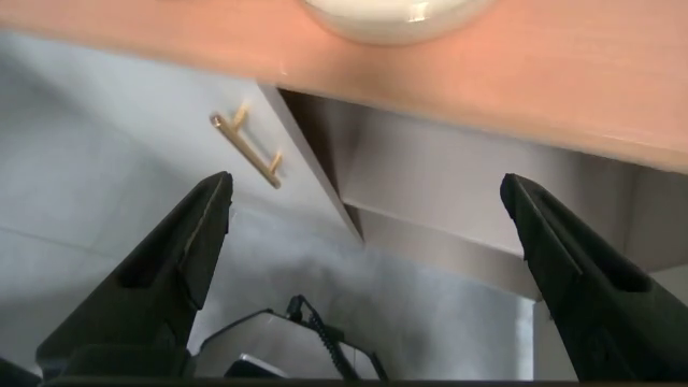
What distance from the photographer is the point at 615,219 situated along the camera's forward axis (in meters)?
0.510

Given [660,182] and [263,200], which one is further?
[263,200]

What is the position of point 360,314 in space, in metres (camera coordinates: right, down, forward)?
(0.044, 0.312, 0.906)

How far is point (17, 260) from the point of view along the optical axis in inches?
21.19

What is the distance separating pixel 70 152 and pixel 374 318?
724 mm

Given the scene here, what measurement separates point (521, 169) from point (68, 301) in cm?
82.2

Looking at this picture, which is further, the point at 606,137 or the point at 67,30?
the point at 67,30

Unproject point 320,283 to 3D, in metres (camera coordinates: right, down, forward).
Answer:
(-0.061, 0.243, 0.948)

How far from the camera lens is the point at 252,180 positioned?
1.774 feet

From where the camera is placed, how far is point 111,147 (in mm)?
615

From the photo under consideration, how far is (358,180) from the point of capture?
2.023 ft

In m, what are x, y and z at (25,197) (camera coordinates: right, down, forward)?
(-0.471, 0.007, 0.520)

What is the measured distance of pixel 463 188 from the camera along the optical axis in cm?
57.2

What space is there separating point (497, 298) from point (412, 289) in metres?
0.201

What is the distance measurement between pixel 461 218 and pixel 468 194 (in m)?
0.044

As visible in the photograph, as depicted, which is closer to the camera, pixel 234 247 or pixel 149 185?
pixel 149 185

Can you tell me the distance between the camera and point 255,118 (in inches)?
12.26

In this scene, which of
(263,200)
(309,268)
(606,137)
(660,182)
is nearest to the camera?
(606,137)

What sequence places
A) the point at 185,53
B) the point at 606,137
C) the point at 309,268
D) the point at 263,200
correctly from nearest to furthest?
1. the point at 606,137
2. the point at 185,53
3. the point at 263,200
4. the point at 309,268

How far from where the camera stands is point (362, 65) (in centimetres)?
23.9

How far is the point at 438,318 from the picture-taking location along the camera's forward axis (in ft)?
2.835

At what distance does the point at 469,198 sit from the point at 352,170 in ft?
0.658

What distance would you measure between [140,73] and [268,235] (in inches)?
28.92
